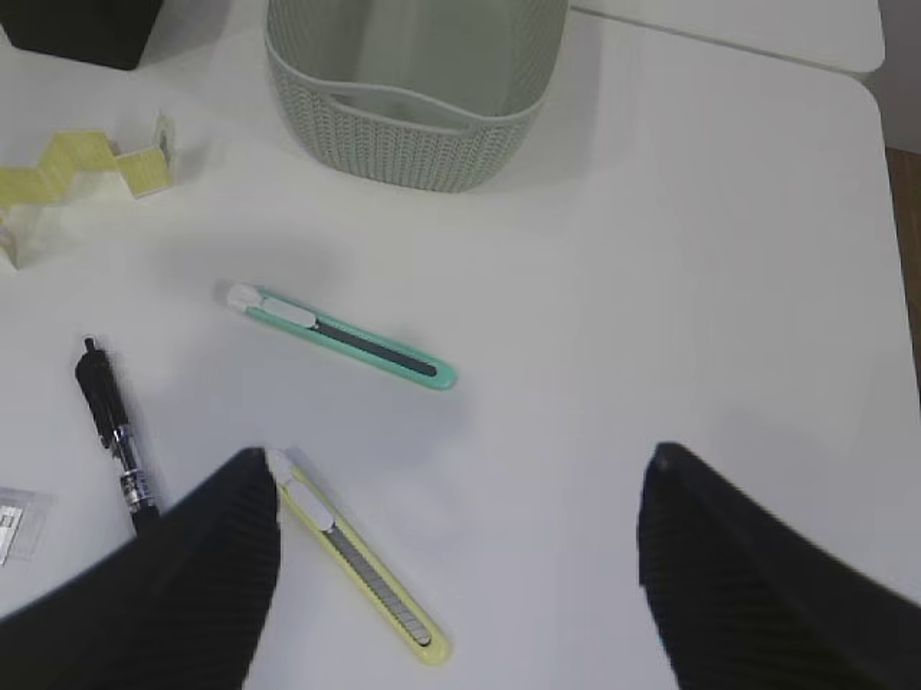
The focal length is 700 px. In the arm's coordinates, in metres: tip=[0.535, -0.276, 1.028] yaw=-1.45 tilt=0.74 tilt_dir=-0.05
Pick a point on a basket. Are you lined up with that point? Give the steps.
Basket: at (471, 56)
Going straight down, the gripper lands at: (374, 515)
Error right in the image: about 0.062 m
Error up in the image: about 0.306 m
Image right, in the arm's axes = (cos(yaw), sin(yaw)) = (cos(-1.45), sin(-1.45)) = (0.121, -0.993)
Image up, in the arm's axes = (-sin(yaw), cos(yaw)) = (0.993, 0.121)
Move = error right * image right + error up * image up = 0.062 * (0.121, -0.993) + 0.306 * (0.993, 0.121) = (0.311, -0.025) m
Target = tip + move = (0.535, -0.276) + (0.311, -0.025) = (0.846, -0.301) m
Length of the move = sqrt(0.311^2 + (-0.025)^2) = 0.312 m
Lined up (within 0.02 m)? 0.312 >= 0.02, so no
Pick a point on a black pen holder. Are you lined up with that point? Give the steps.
Black pen holder: at (101, 32)
Going straight down, the gripper lands at: (374, 515)
Error right in the image: about -0.161 m
Error up in the image: about 0.270 m
Image right, in the arm's axes = (cos(yaw), sin(yaw)) = (cos(-1.45), sin(-1.45)) = (0.121, -0.993)
Image up, in the arm's axes = (-sin(yaw), cos(yaw)) = (0.993, 0.121)
Move = error right * image right + error up * image up = -0.161 * (0.121, -0.993) + 0.270 * (0.993, 0.121) = (0.249, 0.193) m
Target = tip + move = (0.535, -0.276) + (0.249, 0.193) = (0.784, -0.083) m
Length of the move = sqrt(0.249^2 + 0.193^2) = 0.315 m
Lined up (within 0.02 m)? 0.315 >= 0.02, so no
